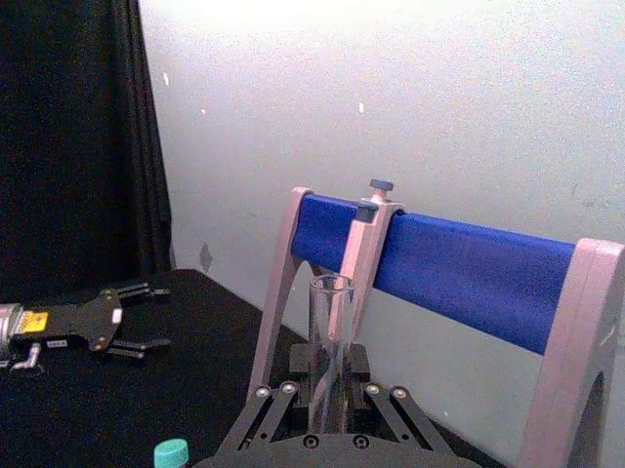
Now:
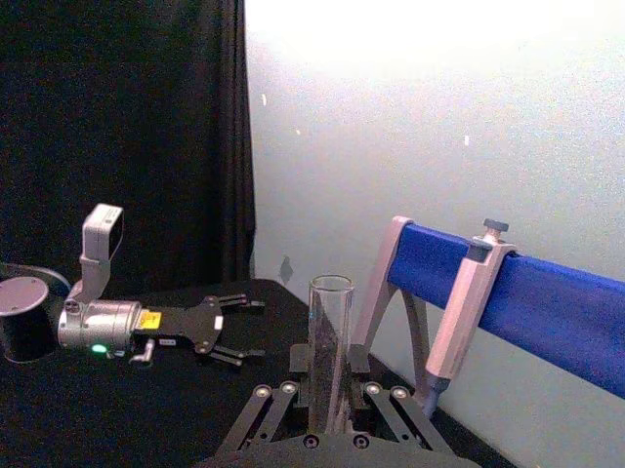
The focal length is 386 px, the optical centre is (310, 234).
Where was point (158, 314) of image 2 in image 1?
[44, 314]
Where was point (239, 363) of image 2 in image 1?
[141, 355]
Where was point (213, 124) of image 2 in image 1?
[112, 108]
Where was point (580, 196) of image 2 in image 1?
[462, 154]
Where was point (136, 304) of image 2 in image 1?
[15, 306]
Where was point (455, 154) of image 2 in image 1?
[352, 122]
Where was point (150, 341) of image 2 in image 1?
[35, 345]
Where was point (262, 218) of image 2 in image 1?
[176, 206]
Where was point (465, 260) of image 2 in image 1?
[354, 222]
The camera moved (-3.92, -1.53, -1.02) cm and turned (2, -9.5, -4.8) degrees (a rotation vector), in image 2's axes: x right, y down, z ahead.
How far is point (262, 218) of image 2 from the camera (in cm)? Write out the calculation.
Same point in image 1: (176, 206)
Lens distortion: small
Corrected for the turn = (176, 206) rotated by (-2, 9.5, 4.8) degrees = (247, 212)
Parallax in x = 247 − 262 = -15 px
Pixels from centre = 247 − 310 = -63 px
Depth = (focal length × move right − pixels from centre × move ahead) ÷ parallax = (386 × (-3.92) − (-63) × (-1.02)) ÷ (-15) = (-1513.12 − 64.26) ÷ (-15) = -1577.38 ÷ (-15) = 105.2 cm
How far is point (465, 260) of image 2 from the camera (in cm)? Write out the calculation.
Same point in image 1: (354, 222)
Lens distortion: small
Corrected for the turn = (354, 222) rotated by (-2, 9.5, 4.8) degrees = (421, 242)
Parallax in x = 421 − 465 = -44 px
Pixels from centre = 421 − 310 = 111 px
Depth = (focal length × move right − pixels from centre × move ahead) ÷ parallax = (386 × (-3.92) − 111 × (-1.02)) ÷ (-44) = (-1513.12 − (-113.22)) ÷ (-44) = -1399.9 ÷ (-44) = 31.8 cm
